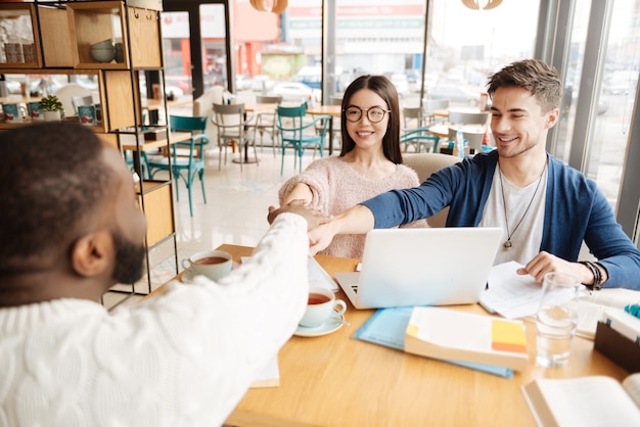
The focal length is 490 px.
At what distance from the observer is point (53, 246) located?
25.2 inches

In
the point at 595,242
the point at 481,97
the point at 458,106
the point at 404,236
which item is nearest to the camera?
the point at 404,236

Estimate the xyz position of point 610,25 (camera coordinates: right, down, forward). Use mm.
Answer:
(2069, -1342, 3494)

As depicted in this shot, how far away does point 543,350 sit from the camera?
1.05 m

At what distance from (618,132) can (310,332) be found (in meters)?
2.70

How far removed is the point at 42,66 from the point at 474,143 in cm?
317

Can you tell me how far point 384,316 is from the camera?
48.1 inches

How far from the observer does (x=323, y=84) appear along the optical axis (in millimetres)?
7715

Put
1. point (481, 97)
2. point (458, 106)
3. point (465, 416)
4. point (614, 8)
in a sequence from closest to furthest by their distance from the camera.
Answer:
point (465, 416) → point (614, 8) → point (481, 97) → point (458, 106)

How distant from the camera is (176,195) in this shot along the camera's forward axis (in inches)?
211

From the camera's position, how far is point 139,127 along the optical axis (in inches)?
128

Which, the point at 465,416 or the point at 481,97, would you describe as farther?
the point at 481,97

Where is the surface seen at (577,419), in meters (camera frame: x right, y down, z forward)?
(0.42, 0.33, 0.80)

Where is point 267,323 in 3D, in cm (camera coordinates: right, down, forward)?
(-8, 17, 75)

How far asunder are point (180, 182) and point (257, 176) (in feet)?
3.23

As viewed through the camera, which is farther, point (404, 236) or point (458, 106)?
point (458, 106)

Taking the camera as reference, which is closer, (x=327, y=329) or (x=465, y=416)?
(x=465, y=416)

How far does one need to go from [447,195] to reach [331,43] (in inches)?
246

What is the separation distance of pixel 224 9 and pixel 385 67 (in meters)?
2.71

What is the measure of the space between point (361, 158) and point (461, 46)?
224 inches

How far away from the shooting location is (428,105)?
7.01 m

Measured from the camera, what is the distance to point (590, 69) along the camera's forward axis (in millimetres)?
3691

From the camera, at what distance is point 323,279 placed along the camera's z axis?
4.75 feet
